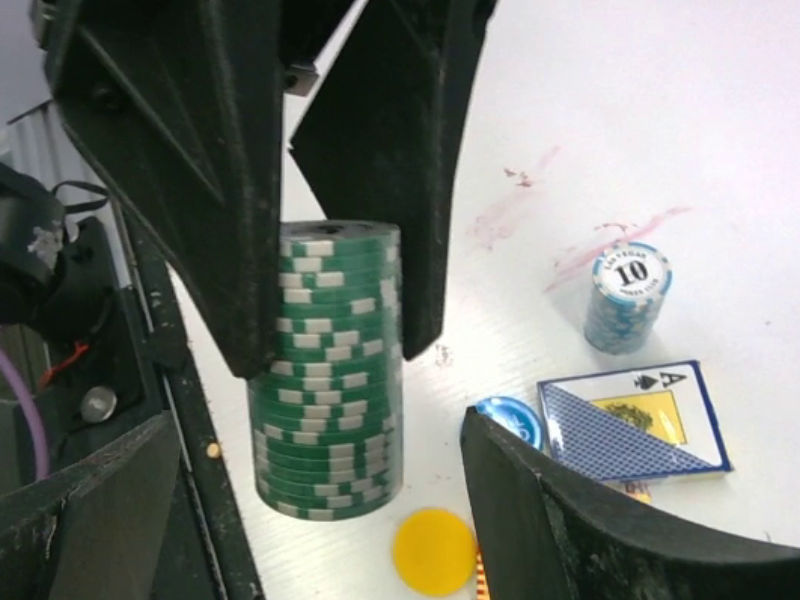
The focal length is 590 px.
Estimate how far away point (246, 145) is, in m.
0.110
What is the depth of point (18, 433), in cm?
46.6
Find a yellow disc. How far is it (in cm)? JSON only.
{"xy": [434, 546], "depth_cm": 35.3}
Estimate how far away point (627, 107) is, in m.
0.445
